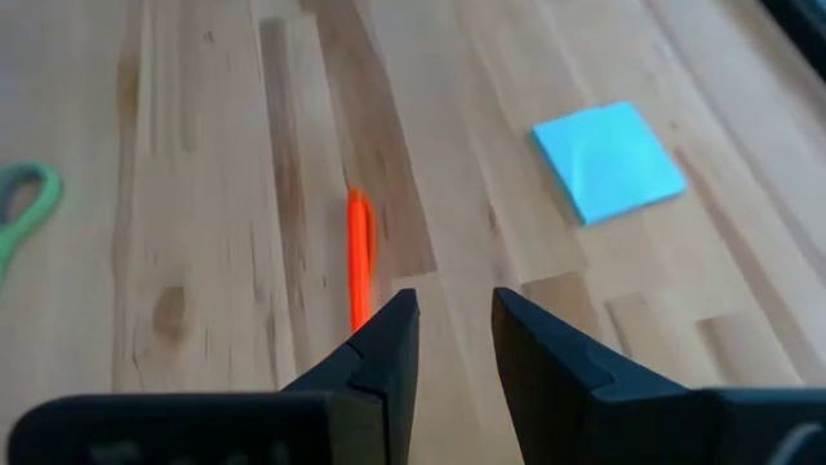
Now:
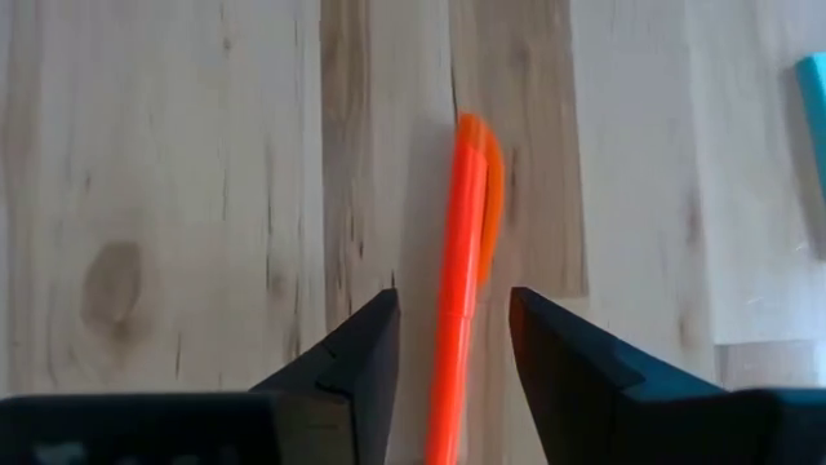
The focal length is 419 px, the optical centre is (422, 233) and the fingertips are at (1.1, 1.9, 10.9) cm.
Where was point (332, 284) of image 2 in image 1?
[290, 286]
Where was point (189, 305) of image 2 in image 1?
[212, 312]
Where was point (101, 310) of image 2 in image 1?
[163, 326]
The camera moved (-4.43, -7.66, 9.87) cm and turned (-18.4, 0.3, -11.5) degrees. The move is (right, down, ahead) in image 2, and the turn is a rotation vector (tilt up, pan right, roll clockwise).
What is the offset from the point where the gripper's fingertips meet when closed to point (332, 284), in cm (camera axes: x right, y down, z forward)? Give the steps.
Match in image 1: (290, 286)
Lens distortion: small
Corrected for the turn = (290, 286) rotated by (18.4, -0.3, 11.5) degrees = (290, 122)
Disparity in y = 122 - 284 = -162 px
Pixels from centre = 122 - 233 = -111 px
Depth = (focal length * move down - pixels from centre * move ahead) / disparity = (419 * (-7.66) - (-111) * 9.87) / (-162) = (-3209.54 - (-1095.57)) / (-162) = -2113.97 / (-162) = 13.0 cm
Right of the camera = (x - centre x) * depth / focal length = (332 - 422) * 13.0 / 419 = -2.8 cm
Down from the camera = (y - centre y) * depth / focal length = (284 - 233) * 13.0 / 419 = 1.6 cm
Offset = (right, down, depth) - fingertips = (-2.8, 1.6, 13.0) - (1.1, 1.9, 10.9) = (-3.9, -0.3, 2.1) cm
Between the fingers? no
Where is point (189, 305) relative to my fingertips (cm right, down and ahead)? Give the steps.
Match in image 1: (212, 312)
Lens distortion: small
Corrected for the turn = (212, 312) rotated by (18.4, -0.3, 11.5) degrees = (210, 133)
Disparity in y = 133 - 305 = -172 px
Pixels from centre = 133 - 233 = -100 px
Depth = (focal length * move down - pixels from centre * move ahead) / disparity = (419 * (-7.66) - (-100) * 9.87) / (-172) = (-3209.54 - (-987)) / (-172) = -2222.54 / (-172) = 12.9 cm
Right of the camera = (x - centre x) * depth / focal length = (189 - 422) * 12.9 / 419 = -7.2 cm
Down from the camera = (y - centre y) * depth / focal length = (305 - 233) * 12.9 / 419 = 2.2 cm
Offset = (right, down, depth) - fingertips = (-7.2, 2.2, 12.9) - (1.1, 1.9, 10.9) = (-8.3, 0.3, 2.0) cm
Between the fingers? no
